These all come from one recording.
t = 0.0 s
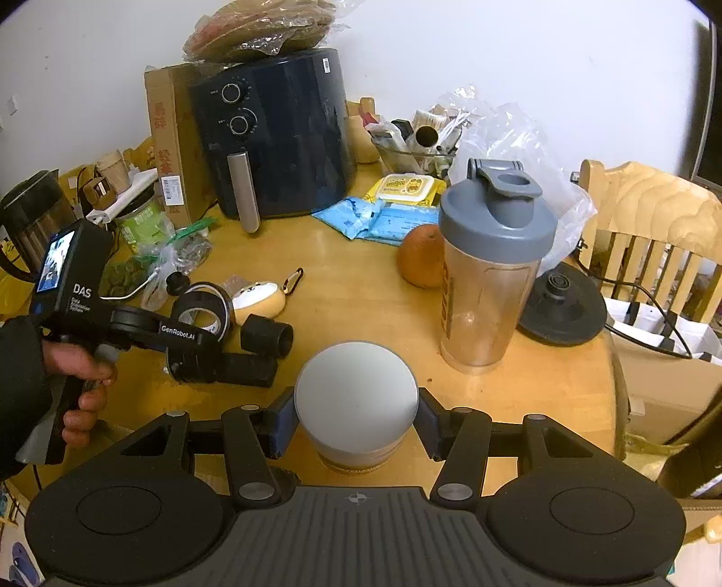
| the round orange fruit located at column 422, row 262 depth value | 15.3 inches |
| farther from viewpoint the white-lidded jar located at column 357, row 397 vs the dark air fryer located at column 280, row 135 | The dark air fryer |
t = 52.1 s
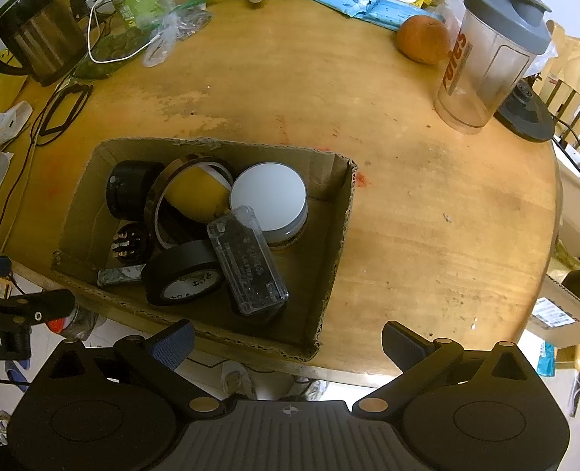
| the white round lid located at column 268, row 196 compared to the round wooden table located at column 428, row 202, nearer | The white round lid |
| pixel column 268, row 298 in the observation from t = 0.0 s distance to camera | 15.2 inches |
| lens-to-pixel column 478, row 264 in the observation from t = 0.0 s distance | 9.0 inches |
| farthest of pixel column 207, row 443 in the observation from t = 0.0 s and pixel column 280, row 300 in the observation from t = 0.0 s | Pixel column 280, row 300 in the observation from t = 0.0 s |
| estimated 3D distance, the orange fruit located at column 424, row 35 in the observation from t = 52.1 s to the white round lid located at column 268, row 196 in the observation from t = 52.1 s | 12.9 inches |
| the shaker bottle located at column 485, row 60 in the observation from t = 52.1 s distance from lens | 7.5 inches |
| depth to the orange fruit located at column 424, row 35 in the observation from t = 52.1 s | 11.4 inches |
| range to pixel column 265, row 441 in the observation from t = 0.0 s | 3.8 inches |
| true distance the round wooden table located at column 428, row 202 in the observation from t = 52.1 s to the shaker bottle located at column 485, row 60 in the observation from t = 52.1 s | 6.4 inches |
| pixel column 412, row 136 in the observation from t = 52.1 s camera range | 11.4 inches |
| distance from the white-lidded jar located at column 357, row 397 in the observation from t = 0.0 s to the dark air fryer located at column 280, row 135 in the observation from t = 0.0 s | 18.7 inches |
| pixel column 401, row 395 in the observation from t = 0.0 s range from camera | 4.9 inches |
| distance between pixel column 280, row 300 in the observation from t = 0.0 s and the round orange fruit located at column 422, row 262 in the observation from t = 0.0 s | 6.9 inches |
